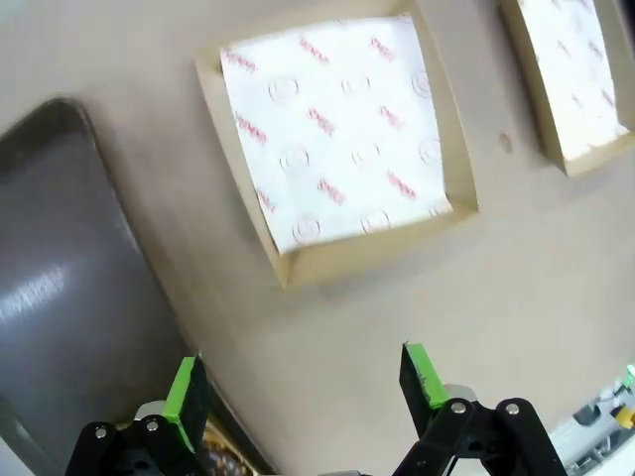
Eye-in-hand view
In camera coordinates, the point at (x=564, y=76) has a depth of 22 cm.
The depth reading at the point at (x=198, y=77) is 19 cm.
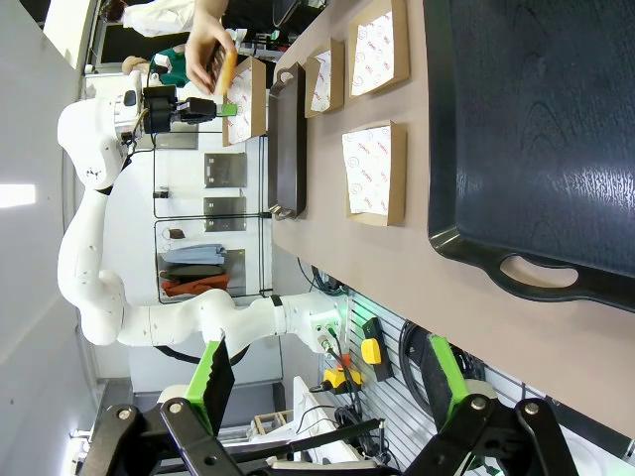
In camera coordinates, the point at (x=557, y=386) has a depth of 26 cm.
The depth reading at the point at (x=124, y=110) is 54 cm.
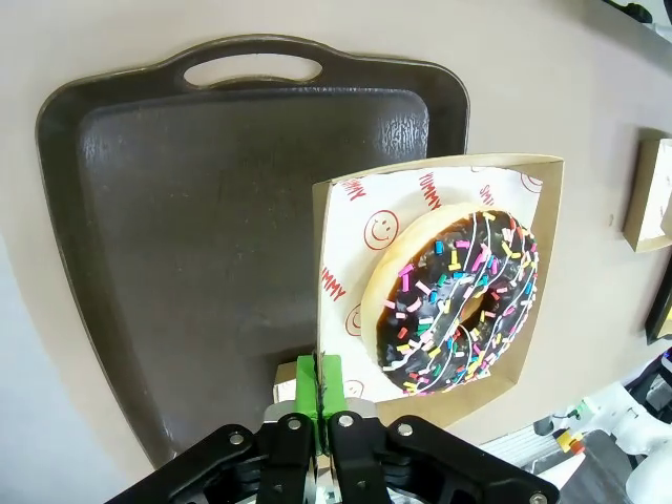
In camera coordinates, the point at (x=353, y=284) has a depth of 15 cm.
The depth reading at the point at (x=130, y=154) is 22 cm.
